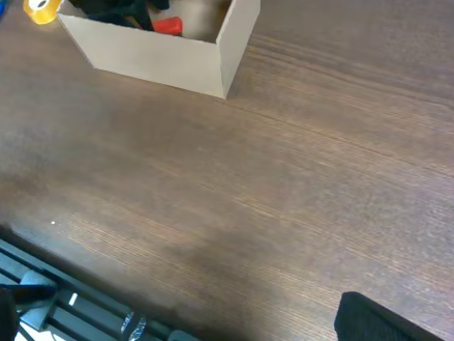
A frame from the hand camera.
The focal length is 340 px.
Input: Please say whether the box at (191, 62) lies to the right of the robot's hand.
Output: Yes
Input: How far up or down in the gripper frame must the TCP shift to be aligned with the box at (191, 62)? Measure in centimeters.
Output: 3.8 up
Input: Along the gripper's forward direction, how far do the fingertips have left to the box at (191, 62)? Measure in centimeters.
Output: 31.5
